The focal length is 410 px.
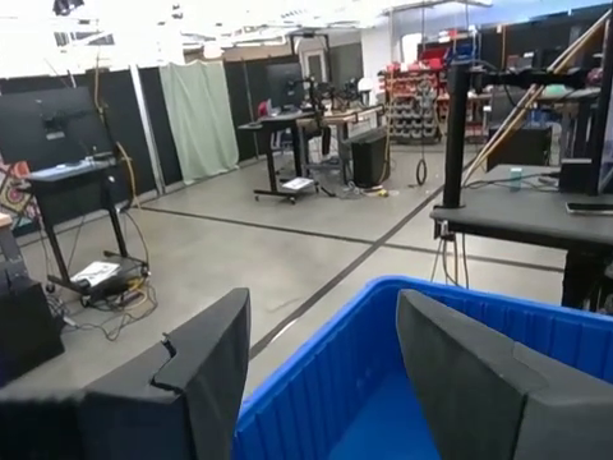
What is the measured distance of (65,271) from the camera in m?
3.250

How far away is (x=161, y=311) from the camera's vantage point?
2.896 meters

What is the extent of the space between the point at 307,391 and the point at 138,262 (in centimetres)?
315.4

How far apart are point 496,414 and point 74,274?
3.933 m

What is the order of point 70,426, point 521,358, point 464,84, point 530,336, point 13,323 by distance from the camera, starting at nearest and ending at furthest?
point 70,426 < point 521,358 < point 530,336 < point 464,84 < point 13,323

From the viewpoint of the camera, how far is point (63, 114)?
3034 mm

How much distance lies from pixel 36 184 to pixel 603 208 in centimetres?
332.9

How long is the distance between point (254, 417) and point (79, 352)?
2515 millimetres

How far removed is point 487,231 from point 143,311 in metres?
2.535

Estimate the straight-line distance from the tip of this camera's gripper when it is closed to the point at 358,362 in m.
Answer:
0.628

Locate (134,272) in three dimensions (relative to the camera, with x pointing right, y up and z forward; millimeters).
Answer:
(-1409, -350, 3315)

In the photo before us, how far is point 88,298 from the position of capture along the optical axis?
10.247 ft

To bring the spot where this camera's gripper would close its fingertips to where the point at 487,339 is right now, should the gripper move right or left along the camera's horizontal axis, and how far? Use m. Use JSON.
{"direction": "right", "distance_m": 0.028}

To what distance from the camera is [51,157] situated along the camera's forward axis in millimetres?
2995

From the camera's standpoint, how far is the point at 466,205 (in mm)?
1190

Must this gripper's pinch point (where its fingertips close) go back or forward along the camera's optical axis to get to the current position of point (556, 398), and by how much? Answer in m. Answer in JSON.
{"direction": "back", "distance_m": 0.053}

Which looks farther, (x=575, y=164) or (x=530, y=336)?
(x=575, y=164)

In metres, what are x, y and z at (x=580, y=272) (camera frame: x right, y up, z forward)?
(0.635, -0.100, 0.982)

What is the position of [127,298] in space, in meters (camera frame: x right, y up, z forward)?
(-1.386, -0.527, 3.115)

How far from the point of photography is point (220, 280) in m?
3.229

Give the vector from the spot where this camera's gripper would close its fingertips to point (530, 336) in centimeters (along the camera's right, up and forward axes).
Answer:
(31.3, -13.1, 48.8)

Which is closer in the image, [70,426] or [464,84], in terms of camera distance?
[70,426]

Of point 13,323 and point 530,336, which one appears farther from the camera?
point 13,323

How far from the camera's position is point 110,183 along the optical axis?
314.0cm

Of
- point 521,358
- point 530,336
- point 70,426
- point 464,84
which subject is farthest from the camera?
point 464,84

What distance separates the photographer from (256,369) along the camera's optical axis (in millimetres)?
2227
